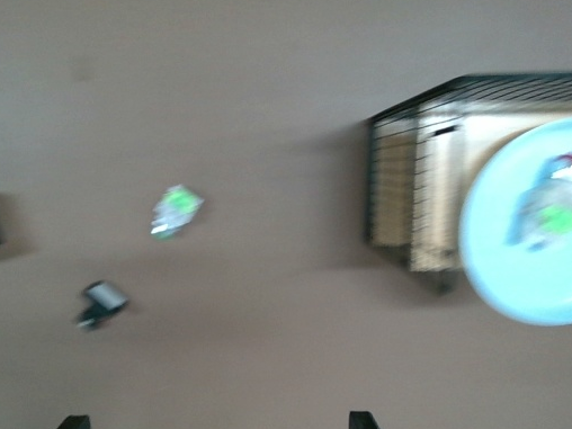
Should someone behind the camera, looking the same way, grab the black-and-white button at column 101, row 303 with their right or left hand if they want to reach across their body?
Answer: Right
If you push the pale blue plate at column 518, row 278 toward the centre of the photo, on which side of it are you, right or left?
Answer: Right
